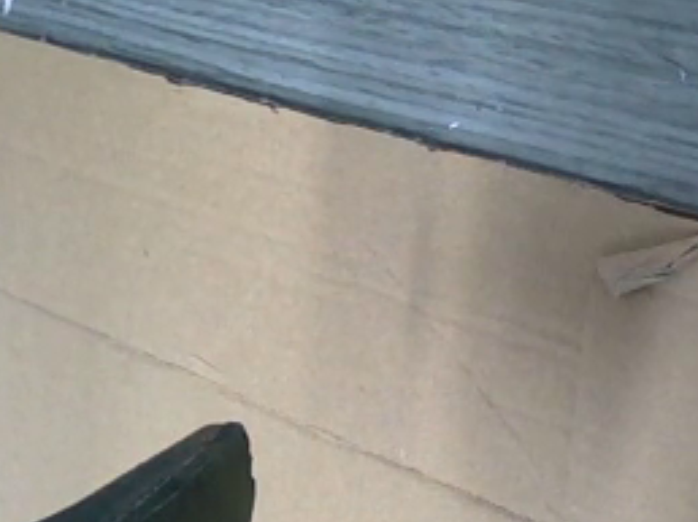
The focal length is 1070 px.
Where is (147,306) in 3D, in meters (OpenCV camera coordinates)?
(-0.041, 0.010, 0.228)

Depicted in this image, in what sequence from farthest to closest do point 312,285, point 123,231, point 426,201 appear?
1. point 123,231
2. point 312,285
3. point 426,201

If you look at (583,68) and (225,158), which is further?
(225,158)

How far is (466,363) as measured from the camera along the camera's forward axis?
0.583 feet

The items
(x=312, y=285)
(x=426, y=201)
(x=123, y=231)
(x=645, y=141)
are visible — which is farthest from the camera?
(x=123, y=231)

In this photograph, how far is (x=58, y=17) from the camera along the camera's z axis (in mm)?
224

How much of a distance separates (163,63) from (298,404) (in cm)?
6.9

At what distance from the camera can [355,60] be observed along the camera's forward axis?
17.8cm

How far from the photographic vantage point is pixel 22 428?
270 millimetres

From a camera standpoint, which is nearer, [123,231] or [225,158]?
[225,158]

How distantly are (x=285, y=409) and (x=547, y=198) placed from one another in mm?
75

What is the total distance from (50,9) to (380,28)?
0.272ft

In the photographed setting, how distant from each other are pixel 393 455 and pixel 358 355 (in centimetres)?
1.9

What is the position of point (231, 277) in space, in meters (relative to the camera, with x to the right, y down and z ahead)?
(-0.022, 0.003, 0.209)

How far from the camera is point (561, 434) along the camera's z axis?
168 millimetres

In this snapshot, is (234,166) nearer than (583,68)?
No

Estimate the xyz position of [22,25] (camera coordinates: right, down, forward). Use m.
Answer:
(-0.066, -0.048, 0.232)

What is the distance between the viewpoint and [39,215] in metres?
0.244

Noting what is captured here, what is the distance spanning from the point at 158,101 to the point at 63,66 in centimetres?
2.7

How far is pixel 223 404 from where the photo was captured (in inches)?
8.67

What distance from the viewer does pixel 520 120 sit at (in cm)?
16.1

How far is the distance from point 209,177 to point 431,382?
5.9cm

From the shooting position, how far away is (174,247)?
0.715ft
